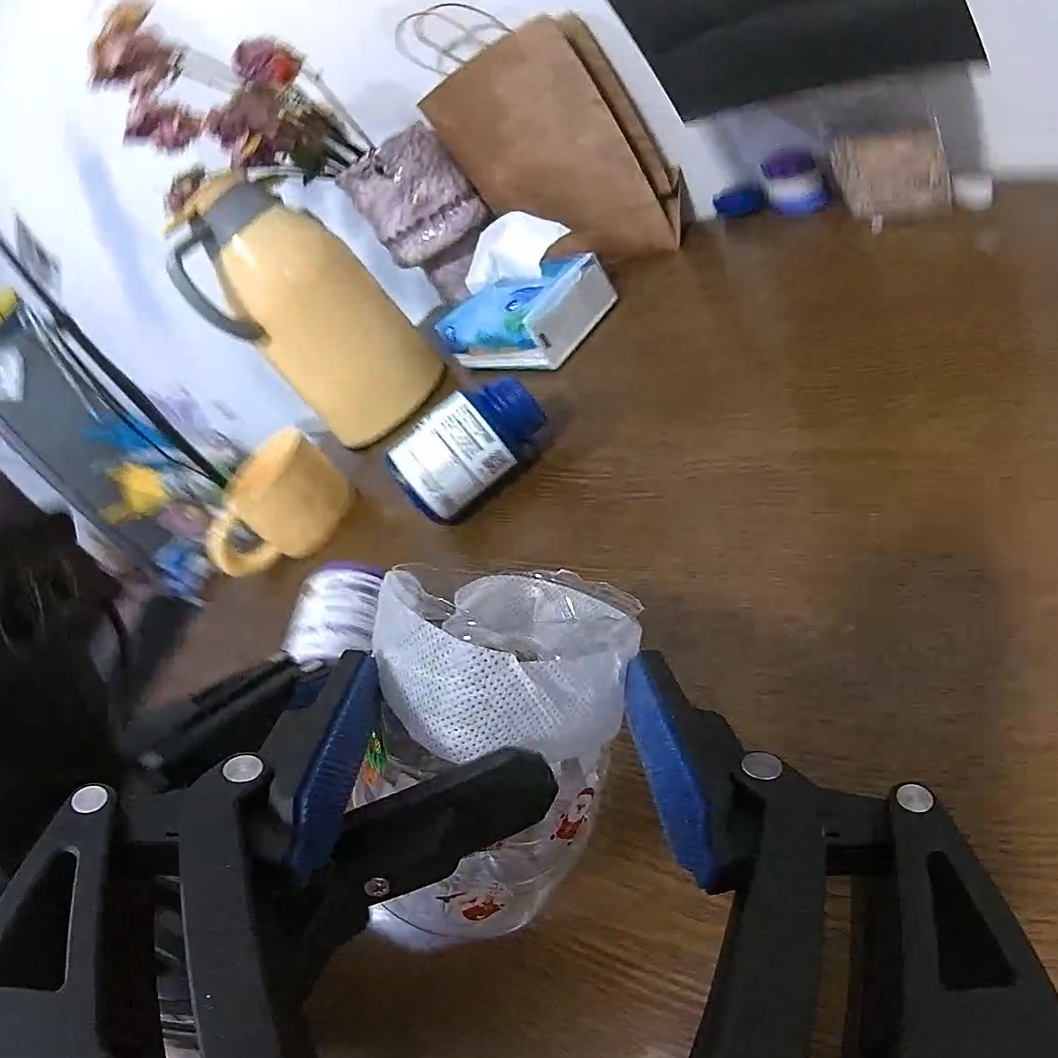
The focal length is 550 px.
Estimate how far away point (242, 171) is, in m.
0.413
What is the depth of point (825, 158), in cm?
36.3
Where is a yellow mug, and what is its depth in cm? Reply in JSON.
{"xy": [287, 495], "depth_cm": 43.7}
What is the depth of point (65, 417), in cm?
198.5
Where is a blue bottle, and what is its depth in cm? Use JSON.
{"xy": [472, 438], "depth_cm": 31.7}
